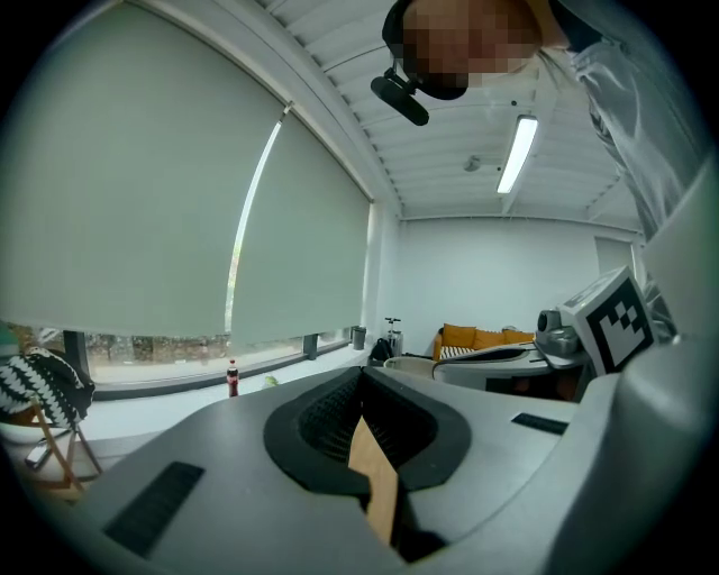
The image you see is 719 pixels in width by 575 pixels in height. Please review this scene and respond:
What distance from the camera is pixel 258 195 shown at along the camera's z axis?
0.999m

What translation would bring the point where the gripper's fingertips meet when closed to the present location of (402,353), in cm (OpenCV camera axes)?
(86.1, 134.4, 317.2)

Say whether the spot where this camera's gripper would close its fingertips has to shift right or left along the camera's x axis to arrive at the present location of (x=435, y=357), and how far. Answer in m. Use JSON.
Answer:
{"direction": "right", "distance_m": 1.186}

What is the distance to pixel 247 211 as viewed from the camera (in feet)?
3.095

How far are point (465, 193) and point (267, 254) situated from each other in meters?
3.344

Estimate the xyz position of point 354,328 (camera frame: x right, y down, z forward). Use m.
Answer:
(-0.083, 0.598, 2.295)

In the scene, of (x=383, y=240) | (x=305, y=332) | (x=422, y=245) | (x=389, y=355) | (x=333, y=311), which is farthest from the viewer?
(x=422, y=245)

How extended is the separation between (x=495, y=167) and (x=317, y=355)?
355.8cm

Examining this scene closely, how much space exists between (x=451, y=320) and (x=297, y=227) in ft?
10.022

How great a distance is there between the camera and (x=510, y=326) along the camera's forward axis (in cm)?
246.8

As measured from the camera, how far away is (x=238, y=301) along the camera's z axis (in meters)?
0.931

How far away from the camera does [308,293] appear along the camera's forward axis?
150.5cm

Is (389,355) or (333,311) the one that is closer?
(333,311)

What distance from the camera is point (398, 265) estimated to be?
3.567 m

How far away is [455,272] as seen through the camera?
310.1cm

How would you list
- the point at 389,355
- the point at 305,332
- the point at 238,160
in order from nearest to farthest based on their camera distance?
the point at 238,160 < the point at 305,332 < the point at 389,355

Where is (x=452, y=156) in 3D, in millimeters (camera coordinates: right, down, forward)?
(1288, -1813, 1862)

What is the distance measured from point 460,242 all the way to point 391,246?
147.2 cm

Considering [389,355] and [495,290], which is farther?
[495,290]

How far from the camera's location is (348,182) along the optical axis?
2.055 meters

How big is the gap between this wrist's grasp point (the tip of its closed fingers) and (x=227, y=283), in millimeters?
1105

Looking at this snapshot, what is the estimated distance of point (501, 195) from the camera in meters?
2.375

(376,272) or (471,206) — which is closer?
(376,272)

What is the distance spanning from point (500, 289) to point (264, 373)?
12.526ft

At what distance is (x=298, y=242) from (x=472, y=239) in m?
3.317

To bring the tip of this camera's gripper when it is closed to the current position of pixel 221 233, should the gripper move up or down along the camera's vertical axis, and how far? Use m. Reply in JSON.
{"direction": "up", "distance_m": 0.363}

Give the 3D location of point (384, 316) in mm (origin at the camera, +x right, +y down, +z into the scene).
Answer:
(421, 533, 2875)
